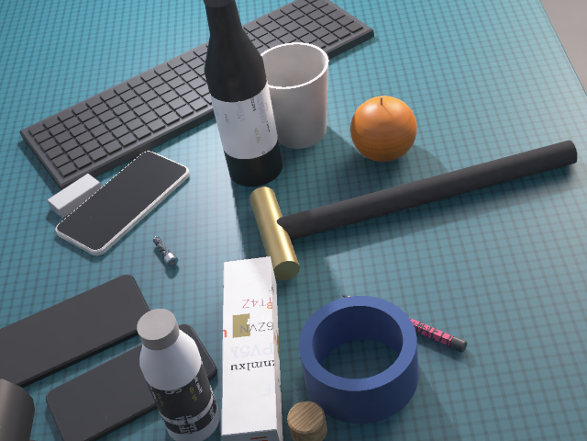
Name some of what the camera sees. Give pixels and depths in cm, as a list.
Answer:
- bolt (165, 252): 91.2 cm

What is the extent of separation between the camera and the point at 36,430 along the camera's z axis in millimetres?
792

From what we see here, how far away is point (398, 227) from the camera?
907mm

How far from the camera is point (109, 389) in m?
0.80

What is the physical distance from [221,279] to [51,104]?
1.304 feet

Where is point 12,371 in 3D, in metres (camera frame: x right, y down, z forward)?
(-0.258, 0.139, 0.831)

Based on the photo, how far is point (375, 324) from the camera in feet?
2.60

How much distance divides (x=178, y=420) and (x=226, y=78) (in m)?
0.33

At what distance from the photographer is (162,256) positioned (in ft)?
3.02

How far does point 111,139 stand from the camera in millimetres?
1043

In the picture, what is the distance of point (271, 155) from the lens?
961 millimetres

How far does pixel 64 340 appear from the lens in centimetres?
84.9

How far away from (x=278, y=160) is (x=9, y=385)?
0.40m

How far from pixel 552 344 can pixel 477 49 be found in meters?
0.45

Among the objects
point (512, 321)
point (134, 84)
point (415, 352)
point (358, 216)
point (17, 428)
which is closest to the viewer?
point (17, 428)

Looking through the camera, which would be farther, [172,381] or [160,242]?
[160,242]

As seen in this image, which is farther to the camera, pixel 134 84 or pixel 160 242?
pixel 134 84

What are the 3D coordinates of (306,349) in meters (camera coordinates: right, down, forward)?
(0.011, 0.108, 0.755)
